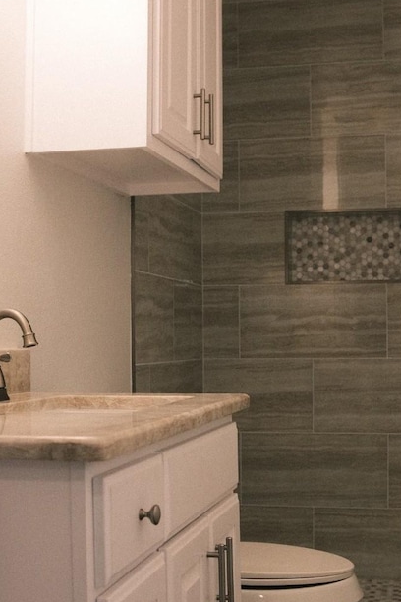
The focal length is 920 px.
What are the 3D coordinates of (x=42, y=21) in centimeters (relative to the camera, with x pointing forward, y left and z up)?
(214, 36, 64)

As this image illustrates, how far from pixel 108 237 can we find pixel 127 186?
16cm

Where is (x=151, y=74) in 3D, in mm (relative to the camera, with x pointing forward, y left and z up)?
(2075, 108, 504)

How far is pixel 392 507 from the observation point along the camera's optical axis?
358 cm

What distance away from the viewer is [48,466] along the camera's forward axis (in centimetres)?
120

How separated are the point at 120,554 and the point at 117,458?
0.13 metres

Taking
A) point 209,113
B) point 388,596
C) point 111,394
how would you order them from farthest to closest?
point 388,596 > point 209,113 > point 111,394

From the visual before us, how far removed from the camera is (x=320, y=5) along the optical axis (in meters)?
3.77

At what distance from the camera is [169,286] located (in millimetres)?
3332

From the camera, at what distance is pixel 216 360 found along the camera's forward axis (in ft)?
12.5

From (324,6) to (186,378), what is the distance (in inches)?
63.3

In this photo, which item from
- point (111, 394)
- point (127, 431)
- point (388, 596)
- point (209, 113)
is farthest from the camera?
point (388, 596)

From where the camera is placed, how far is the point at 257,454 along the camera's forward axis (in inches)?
147

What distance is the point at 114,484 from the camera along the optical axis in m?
1.24

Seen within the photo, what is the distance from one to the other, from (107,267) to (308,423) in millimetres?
1373

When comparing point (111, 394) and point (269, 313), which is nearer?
point (111, 394)

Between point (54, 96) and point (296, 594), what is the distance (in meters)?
1.36

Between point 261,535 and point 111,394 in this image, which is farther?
point 261,535

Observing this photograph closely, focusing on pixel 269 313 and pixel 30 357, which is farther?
pixel 269 313

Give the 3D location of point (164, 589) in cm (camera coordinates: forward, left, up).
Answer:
(146, 6, -47)

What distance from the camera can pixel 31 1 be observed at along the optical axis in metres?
2.14

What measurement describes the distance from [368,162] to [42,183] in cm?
184

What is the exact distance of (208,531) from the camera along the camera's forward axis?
5.73 feet
